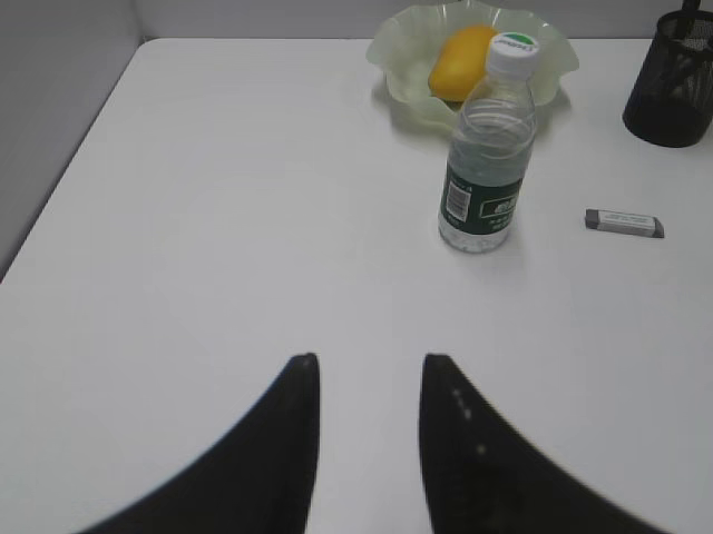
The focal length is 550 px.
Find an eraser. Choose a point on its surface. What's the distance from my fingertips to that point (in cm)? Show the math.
Where the fingertips would meet: pixel (368, 409), depth ≈ 12.0 cm
Eraser: pixel (597, 219), depth ≈ 46.4 cm
Forward = object depth - fingertip depth = 46.4 - 12.0 = 34.4 cm
Right of the fingertips ≈ 20.0 cm
Down from the fingertips ≈ -5.9 cm
Straight-line distance = √(forward² + right² + down²) = √(34.4² + 20.0² + (-5.9)²) = 40.2 cm
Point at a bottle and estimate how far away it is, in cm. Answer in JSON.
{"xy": [491, 144], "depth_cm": 37.4}
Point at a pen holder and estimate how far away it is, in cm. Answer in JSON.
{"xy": [670, 108], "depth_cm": 51.1}
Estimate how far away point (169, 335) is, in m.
0.41
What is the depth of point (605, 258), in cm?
44.7
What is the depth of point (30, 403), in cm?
37.1
